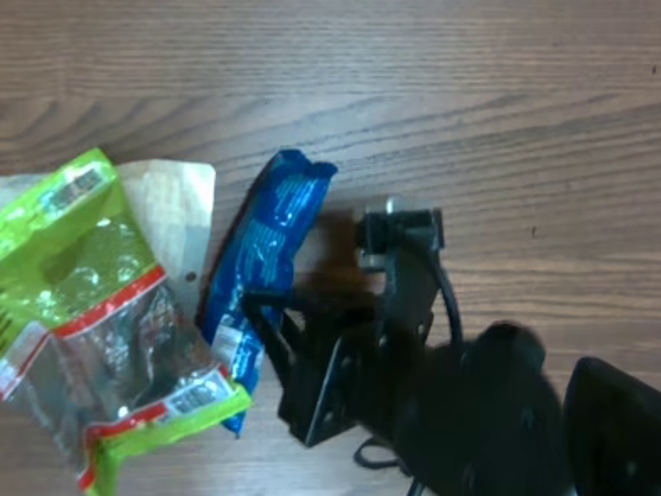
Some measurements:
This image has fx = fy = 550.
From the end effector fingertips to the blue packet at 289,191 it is 25.0cm.
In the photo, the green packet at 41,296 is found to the left of the gripper.
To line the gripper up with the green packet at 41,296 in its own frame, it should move 12.7cm left and 11.5cm down.
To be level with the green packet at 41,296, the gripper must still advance 18.0cm.
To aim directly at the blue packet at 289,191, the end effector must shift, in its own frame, down.
